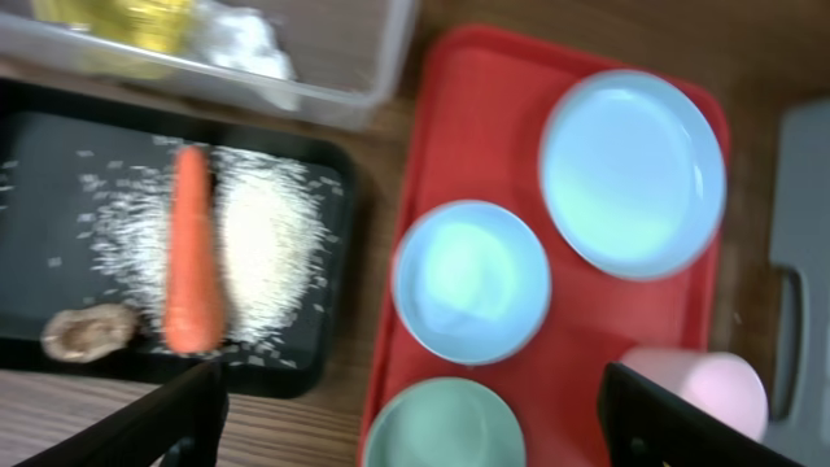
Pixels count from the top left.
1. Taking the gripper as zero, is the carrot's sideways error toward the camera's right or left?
Left
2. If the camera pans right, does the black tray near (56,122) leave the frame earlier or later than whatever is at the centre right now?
Earlier
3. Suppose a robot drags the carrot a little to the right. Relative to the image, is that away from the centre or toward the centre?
Toward the centre
